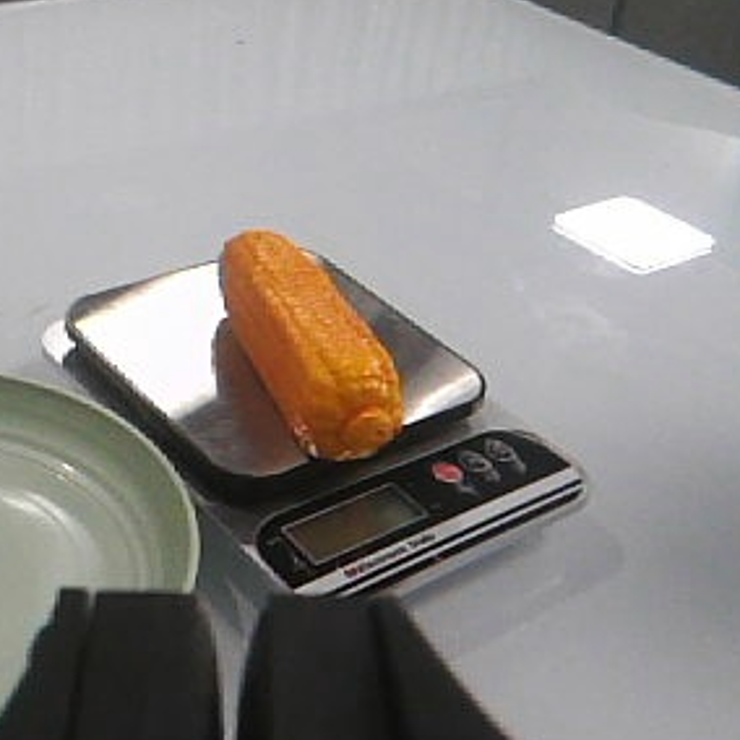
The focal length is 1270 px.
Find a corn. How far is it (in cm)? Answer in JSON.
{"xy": [327, 371], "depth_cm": 45.4}
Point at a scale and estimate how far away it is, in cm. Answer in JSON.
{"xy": [467, 480], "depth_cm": 49.3}
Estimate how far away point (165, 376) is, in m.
0.51
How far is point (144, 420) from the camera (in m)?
0.49
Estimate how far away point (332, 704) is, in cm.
9.6
